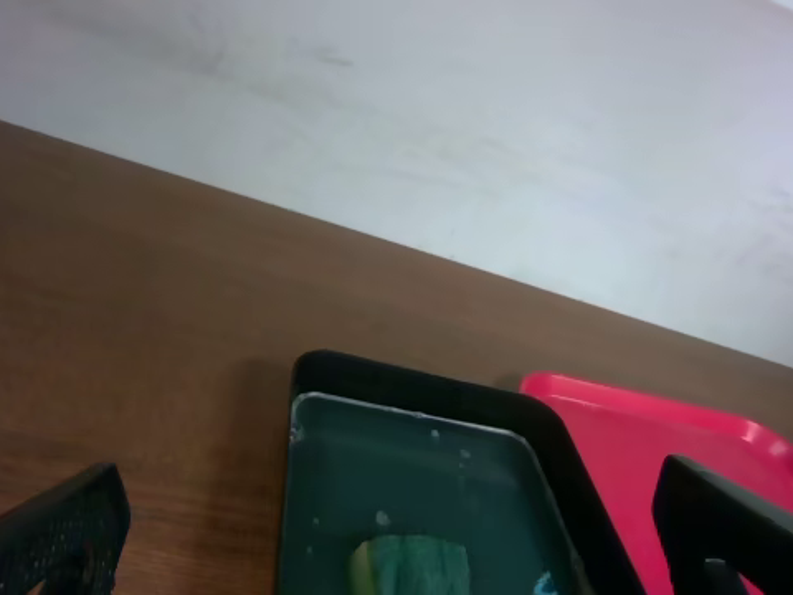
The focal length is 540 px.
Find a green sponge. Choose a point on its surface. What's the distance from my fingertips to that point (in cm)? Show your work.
Where the fingertips would meet: pixel (389, 488), depth ~ 9.5 cm
Green sponge: pixel (402, 564), depth ~ 24.9 cm
Forward = object depth - fingertip depth = 24.9 - 9.5 = 15.4 cm
Right of the fingertips ~ 0.4 cm
Down from the fingertips ~ 9.0 cm
Distance = sqrt(forward**2 + right**2 + down**2) = sqrt(15.4**2 + 0.4**2 + 9.0**2) = 17.8 cm
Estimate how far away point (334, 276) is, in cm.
52.0
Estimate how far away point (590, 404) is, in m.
0.48
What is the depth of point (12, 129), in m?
0.55
